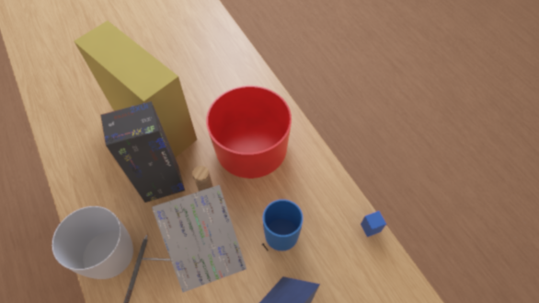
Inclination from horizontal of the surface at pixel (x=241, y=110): 87°
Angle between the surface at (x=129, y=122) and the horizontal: 0°
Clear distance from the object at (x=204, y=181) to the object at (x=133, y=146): 29 mm
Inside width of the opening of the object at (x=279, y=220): 64 mm
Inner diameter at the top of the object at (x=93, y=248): 109 mm
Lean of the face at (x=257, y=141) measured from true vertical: 90°
